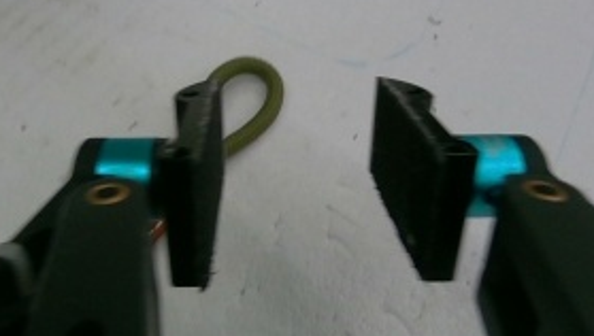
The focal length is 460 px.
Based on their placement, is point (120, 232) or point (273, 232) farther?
point (273, 232)

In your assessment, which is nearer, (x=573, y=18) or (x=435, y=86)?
(x=435, y=86)

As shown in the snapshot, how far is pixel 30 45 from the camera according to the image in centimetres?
20.0

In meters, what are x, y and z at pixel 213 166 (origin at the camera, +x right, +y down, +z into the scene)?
(-0.018, 0.000, 0.096)

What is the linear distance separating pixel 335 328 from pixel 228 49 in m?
0.126

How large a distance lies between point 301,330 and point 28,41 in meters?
0.175

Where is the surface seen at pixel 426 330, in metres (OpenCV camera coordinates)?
(0.040, 0.051, 0.152)

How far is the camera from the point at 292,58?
0.206 meters

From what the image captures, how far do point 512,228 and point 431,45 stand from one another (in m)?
0.157

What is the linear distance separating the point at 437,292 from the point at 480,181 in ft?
0.267

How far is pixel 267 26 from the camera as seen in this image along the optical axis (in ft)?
0.708

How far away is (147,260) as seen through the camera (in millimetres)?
61

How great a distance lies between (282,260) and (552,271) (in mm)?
105

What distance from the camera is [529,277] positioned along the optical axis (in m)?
0.070

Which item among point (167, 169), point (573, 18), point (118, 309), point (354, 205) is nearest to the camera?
point (118, 309)

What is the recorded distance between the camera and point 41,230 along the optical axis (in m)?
0.072

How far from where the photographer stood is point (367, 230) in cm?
16.8

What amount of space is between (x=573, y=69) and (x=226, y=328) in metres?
0.187

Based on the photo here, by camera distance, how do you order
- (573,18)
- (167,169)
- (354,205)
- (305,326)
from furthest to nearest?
1. (573,18)
2. (354,205)
3. (305,326)
4. (167,169)

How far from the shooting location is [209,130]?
94 millimetres

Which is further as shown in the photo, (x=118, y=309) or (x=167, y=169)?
(x=167, y=169)

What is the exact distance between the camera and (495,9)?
0.761ft

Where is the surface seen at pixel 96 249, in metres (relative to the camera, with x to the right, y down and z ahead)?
(-0.027, 0.011, 0.062)
